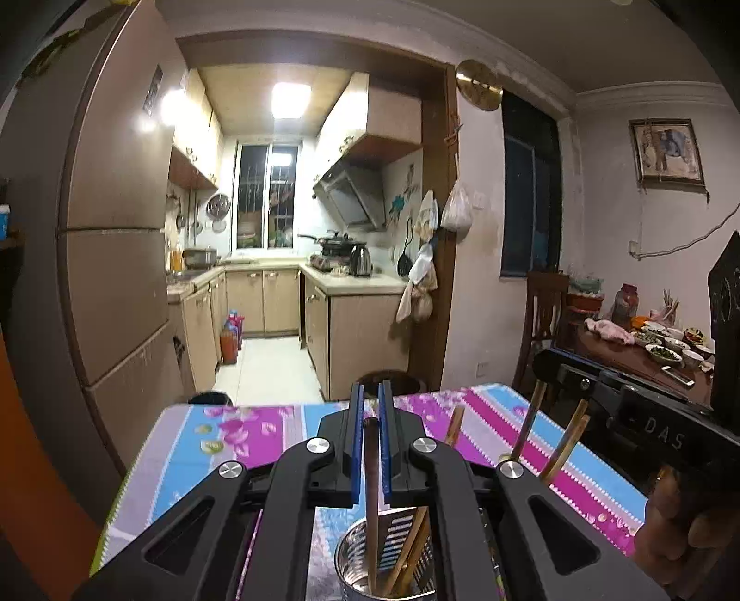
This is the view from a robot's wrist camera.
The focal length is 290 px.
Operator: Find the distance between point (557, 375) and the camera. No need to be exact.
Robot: 0.13 meters
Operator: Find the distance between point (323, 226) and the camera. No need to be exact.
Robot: 3.20 meters
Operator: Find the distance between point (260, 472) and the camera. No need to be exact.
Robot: 0.07 meters
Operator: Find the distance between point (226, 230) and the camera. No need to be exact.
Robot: 2.81 meters
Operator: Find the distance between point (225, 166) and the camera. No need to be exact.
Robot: 2.62 meters
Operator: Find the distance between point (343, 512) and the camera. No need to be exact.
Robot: 0.30 meters
